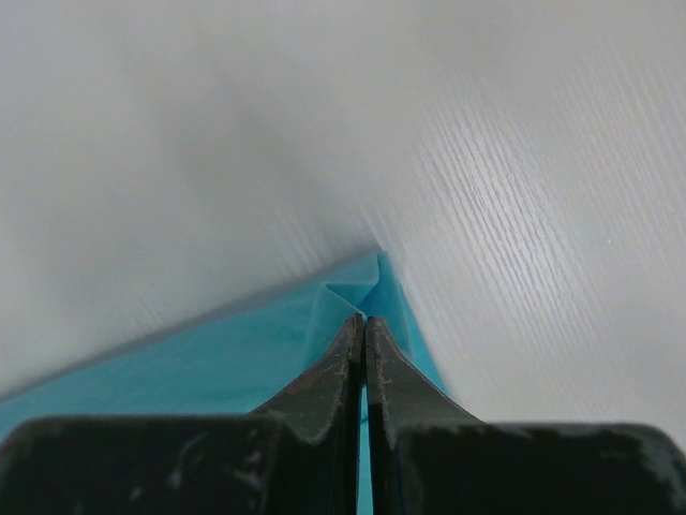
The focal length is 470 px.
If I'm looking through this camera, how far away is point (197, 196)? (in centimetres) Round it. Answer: 24cm
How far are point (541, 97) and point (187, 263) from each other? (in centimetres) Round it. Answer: 19cm
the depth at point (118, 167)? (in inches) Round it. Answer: 9in
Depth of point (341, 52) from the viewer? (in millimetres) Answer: 219mm
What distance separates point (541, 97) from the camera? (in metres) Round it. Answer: 0.21m
